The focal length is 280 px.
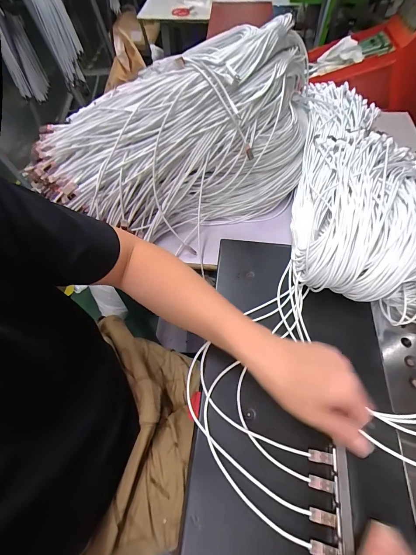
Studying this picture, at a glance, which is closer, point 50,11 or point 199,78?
point 199,78

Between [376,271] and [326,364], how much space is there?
159mm

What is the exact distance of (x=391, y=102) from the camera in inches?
33.21

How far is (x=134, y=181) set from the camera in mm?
483

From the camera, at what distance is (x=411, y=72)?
768mm

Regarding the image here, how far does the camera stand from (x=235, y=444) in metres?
0.350

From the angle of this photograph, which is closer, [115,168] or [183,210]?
[115,168]

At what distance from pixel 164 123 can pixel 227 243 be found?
22.9 cm

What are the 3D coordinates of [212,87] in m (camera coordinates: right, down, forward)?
(0.006, -0.285, 0.419)

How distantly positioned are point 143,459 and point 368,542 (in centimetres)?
30.7

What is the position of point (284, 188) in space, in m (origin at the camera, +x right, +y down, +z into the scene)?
(0.162, -0.188, 0.587)

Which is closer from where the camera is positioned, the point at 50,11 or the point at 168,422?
the point at 168,422

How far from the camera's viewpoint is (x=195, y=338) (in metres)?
1.179

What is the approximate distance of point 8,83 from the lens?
199.8cm

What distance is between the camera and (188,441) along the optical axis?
473mm

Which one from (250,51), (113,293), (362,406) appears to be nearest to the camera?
(362,406)

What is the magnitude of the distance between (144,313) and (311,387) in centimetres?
89.6

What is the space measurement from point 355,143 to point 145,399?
604mm

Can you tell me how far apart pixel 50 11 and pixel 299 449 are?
1835 millimetres

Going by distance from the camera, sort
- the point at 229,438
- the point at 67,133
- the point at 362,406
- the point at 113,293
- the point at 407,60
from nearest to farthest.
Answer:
the point at 362,406, the point at 229,438, the point at 67,133, the point at 407,60, the point at 113,293

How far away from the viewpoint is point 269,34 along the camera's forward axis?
1.403 ft

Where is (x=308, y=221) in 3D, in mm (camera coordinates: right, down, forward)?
(173, -96, 479)

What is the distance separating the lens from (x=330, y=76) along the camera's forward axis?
0.782 metres
